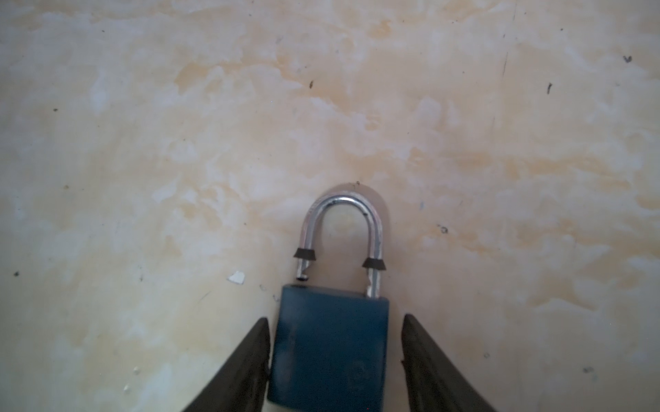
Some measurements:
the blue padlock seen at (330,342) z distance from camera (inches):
3.4
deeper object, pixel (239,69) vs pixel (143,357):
pixel (239,69)
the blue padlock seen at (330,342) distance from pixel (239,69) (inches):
5.5
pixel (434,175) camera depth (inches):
4.6
